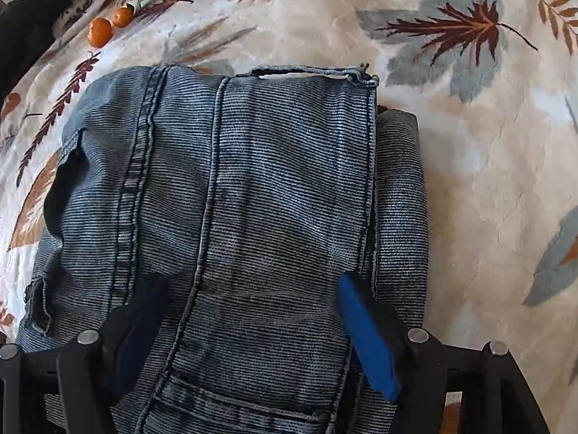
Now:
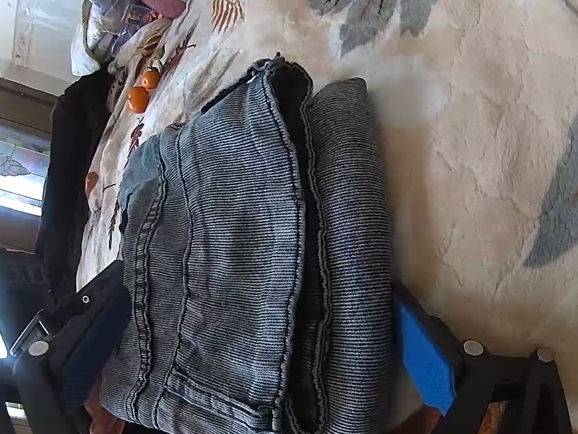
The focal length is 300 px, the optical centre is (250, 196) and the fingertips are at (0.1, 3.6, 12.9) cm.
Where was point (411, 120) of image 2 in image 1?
[449, 169]
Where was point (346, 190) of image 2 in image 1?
[406, 218]
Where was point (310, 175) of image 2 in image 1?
[375, 197]
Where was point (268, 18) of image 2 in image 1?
[313, 13]
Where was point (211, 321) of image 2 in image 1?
[237, 320]
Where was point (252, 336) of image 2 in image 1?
[300, 340]
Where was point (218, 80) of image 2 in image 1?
[220, 45]
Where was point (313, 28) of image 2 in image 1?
[360, 46]
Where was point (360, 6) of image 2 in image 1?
[413, 51]
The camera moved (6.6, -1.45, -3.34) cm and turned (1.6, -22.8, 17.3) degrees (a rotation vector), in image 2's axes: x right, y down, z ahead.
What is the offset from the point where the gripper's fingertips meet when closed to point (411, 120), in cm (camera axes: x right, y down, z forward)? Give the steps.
Match in image 1: (449, 169)
Lens distortion: too large to triangulate
Depth ≈ 11.4 cm
Right of the camera ≈ 7.1 cm
Down from the camera ≈ -3.3 cm
Offset = (right, down, depth) - fingertips = (7.1, -3.3, 11.4) - (0.1, 3.6, 12.9) = (7.0, -6.9, -1.5) cm
Between the fingers? no
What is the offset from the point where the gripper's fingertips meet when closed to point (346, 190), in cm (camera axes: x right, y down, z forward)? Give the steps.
Match in image 1: (406, 218)
Lens distortion: large, but it has little effect on this depth
Corrected for the turn = (406, 218) rotated by (-1.6, 22.8, -17.3) degrees = (610, 148)
Shift in x = 610 - 346 = 264 px
Pixels from centre = 610 - 250 = 360 px
Depth = (focal length * move right - pixels from centre * move ahead) / shift = (300 * 6.6 - 360 * (-3.34)) / 264 = (1980 - (-1202.4)) / 264 = 3182.4 / 264 = 12.1 cm
Right of the camera ≈ 4.0 cm
Down from the camera ≈ -0.3 cm
Offset = (right, down, depth) - fingertips = (4.0, -0.3, 12.1) - (0.1, 3.6, 12.9) = (3.9, -3.9, -0.8) cm
Between the fingers? no
